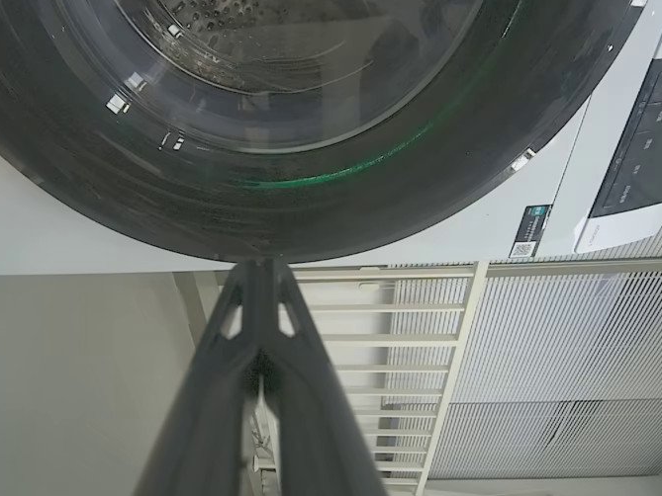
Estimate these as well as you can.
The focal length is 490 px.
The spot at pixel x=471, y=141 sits 36.1 cm from the camera.
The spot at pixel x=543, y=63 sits 31.9 cm from the camera.
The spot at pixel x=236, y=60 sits 36.0 cm from the camera.
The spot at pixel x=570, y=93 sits 32.5 cm from the camera.
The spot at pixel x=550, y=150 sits 41.9 cm from the camera.
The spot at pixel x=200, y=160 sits 37.1 cm from the camera.
